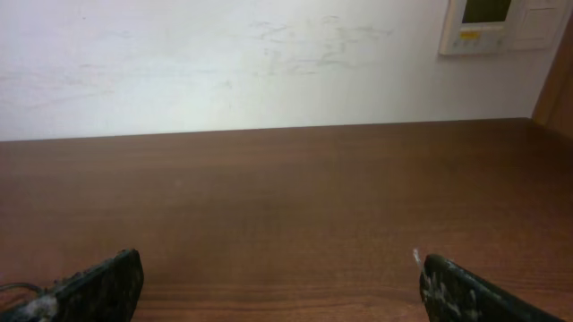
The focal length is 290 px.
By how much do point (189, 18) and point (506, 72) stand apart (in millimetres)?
640

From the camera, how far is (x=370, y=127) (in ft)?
2.02

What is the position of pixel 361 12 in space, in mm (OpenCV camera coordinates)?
(142, -269, 529)

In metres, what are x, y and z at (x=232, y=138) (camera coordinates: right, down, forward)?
(-0.105, -0.044, 0.590)

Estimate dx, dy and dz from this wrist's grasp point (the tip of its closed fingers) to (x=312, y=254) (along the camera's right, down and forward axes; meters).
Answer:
(0.031, 0.069, 0.222)

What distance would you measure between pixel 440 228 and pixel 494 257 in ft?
0.19

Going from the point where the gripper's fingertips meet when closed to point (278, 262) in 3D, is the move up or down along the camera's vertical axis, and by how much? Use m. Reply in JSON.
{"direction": "down", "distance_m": 0.075}

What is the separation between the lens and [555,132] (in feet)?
1.85

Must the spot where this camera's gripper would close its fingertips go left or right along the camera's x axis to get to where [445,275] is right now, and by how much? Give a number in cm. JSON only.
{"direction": "right", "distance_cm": 4.6}

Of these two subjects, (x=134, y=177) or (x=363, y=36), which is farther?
(x=363, y=36)

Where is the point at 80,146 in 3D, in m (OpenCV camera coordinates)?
(-0.415, -0.028, 0.587)

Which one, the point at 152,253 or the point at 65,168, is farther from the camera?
the point at 65,168

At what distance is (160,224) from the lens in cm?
37.1

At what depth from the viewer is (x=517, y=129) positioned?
1.914ft

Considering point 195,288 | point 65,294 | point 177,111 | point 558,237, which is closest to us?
point 65,294

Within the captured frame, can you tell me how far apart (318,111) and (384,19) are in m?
0.21

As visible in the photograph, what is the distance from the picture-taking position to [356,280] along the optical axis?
0.29m

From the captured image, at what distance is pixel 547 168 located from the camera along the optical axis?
1.484ft

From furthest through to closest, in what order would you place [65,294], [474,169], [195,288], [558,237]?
[474,169], [558,237], [195,288], [65,294]

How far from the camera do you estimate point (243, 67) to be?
56.6cm

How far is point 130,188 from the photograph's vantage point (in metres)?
0.45

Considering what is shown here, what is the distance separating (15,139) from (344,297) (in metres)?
0.74

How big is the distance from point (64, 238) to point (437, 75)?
686 millimetres

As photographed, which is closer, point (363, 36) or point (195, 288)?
point (195, 288)

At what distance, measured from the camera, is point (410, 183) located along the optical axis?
428 mm

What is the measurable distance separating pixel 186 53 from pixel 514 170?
0.60 metres

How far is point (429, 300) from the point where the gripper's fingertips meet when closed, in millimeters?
46
